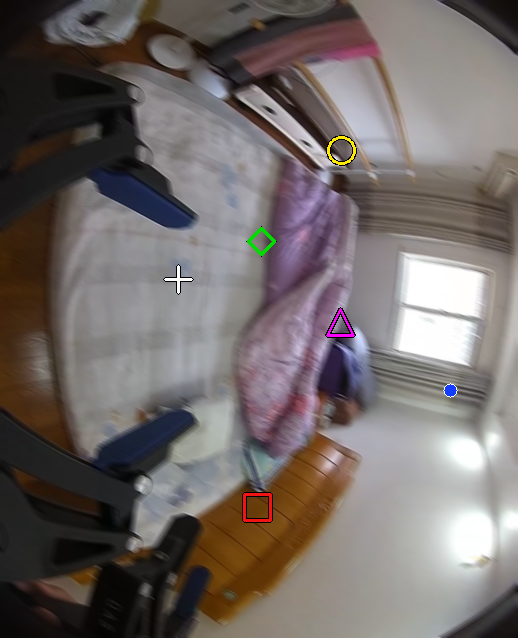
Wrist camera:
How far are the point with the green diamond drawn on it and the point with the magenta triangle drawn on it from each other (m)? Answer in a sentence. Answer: Straight-line distance, the point with the green diamond drawn on it to the point with the magenta triangle drawn on it: 2.68 meters.
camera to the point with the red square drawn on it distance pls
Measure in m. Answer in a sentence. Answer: Along the camera's viewing axis, the point with the red square drawn on it is 1.19 meters out.
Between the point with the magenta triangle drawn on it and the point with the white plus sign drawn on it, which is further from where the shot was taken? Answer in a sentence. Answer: Out of the point with the white plus sign drawn on it and the point with the magenta triangle drawn on it, the one further from the camera is the point with the magenta triangle drawn on it.
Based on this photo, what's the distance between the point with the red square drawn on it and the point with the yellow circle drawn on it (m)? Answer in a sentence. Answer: The real-world distance between the point with the red square drawn on it and the point with the yellow circle drawn on it is approximately 3.19 meters.
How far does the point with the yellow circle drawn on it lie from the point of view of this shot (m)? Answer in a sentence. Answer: The estimated depth of the point with the yellow circle drawn on it from the camera is 2.02 meters.
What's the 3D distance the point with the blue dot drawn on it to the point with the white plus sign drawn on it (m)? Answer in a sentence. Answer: As the crow flies, the point with the blue dot drawn on it to the point with the white plus sign drawn on it is 3.59 meters.
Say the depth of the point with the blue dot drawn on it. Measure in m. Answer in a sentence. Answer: From the viewpoint of this photo, the point with the blue dot drawn on it is 2.52 meters away.
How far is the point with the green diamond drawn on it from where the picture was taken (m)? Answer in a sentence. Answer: The depth at the point with the green diamond drawn on it is 1.11 meters.
